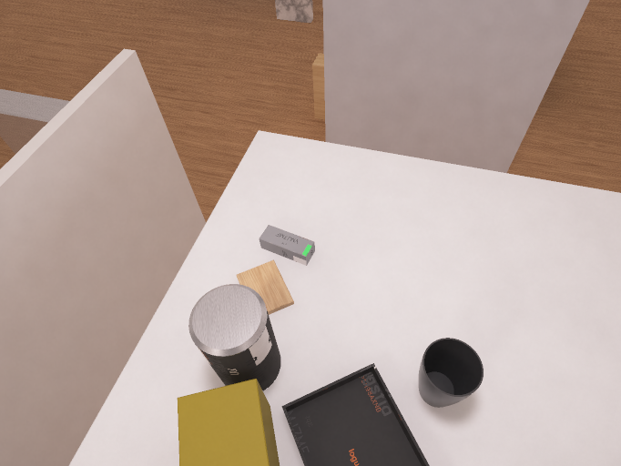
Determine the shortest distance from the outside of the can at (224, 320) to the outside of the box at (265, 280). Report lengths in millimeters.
18

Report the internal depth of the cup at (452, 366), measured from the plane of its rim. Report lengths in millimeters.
68

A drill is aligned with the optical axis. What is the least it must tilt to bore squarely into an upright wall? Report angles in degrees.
53

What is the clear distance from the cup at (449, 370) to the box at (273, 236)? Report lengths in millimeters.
181

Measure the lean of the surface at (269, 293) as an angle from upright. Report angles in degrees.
90

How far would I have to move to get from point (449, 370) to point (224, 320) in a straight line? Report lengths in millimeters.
234

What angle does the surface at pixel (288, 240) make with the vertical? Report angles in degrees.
90

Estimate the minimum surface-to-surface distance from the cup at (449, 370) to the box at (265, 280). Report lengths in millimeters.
158

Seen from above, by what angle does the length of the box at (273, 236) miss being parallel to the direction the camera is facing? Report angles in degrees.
60

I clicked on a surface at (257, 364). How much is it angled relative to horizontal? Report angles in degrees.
90

